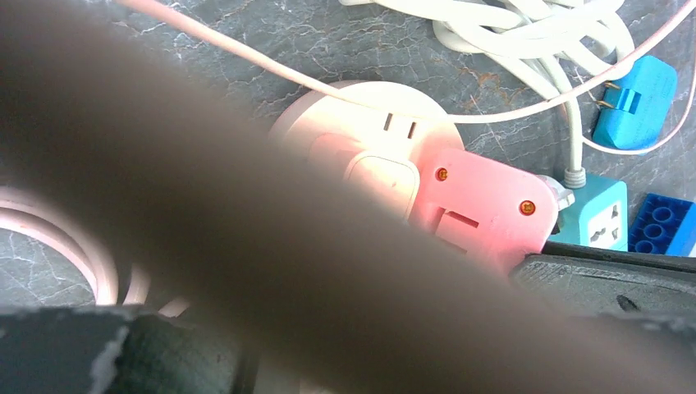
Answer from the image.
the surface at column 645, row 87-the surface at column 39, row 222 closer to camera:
surface at column 39, row 222
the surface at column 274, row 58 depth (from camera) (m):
0.157
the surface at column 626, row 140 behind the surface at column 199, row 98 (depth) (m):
0.105
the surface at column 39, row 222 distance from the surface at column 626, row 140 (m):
0.344
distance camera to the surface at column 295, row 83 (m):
0.164
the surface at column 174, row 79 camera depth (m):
0.144
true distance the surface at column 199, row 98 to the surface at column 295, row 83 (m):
0.042
